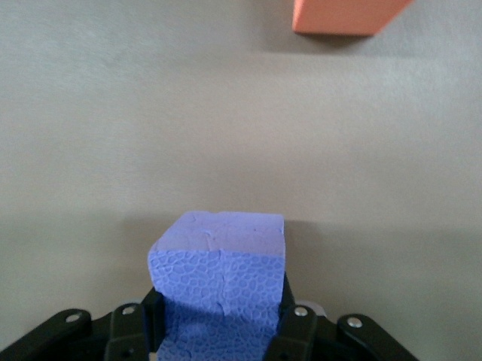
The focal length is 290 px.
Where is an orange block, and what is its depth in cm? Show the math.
Pixel: (315, 16)
Edges: (294, 17), (393, 17)
Size in the image = 393 - 294 = 99 px
True size ≈ 6.3 cm
Depth = focal length · true size / size in the image = 290 · 6.3 / 99 = 18.5 cm
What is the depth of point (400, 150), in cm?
22.4
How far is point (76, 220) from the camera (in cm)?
24.6
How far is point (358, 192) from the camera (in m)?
0.231
